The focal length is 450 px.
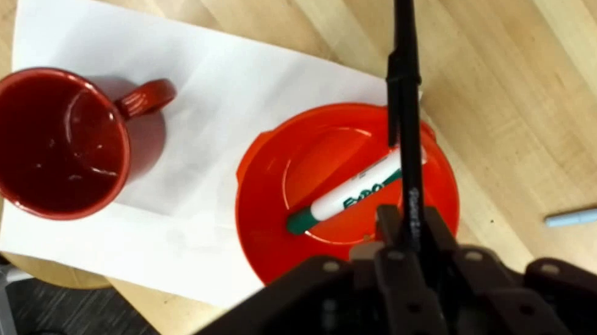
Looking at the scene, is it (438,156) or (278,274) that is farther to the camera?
(278,274)

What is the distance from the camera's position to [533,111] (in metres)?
0.329

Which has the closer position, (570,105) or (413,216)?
(413,216)

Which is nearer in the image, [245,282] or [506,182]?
[506,182]

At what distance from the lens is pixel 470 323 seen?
0.358 feet

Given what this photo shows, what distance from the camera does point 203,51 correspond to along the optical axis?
0.343m

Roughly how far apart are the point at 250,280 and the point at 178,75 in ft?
0.569

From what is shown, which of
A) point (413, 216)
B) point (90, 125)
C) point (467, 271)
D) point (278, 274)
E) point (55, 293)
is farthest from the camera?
point (55, 293)

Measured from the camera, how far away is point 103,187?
1.136ft

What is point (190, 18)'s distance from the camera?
0.340 meters

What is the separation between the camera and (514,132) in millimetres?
333

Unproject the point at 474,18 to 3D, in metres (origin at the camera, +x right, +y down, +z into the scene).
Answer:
(0.127, -0.108, 0.321)

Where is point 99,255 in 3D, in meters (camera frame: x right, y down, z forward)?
(-0.165, 0.074, 0.384)

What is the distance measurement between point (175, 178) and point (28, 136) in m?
0.101

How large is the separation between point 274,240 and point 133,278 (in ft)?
0.472

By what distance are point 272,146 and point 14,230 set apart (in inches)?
10.03

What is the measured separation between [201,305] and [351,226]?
0.488ft

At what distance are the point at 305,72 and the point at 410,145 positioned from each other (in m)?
0.202

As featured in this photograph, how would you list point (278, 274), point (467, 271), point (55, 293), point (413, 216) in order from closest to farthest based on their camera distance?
point (467, 271), point (413, 216), point (278, 274), point (55, 293)

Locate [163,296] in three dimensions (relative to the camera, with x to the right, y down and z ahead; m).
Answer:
(-0.115, 0.111, 0.388)

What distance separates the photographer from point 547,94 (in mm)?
326

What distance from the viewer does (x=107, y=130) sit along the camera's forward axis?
1.189 ft

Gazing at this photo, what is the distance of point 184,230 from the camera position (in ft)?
1.226
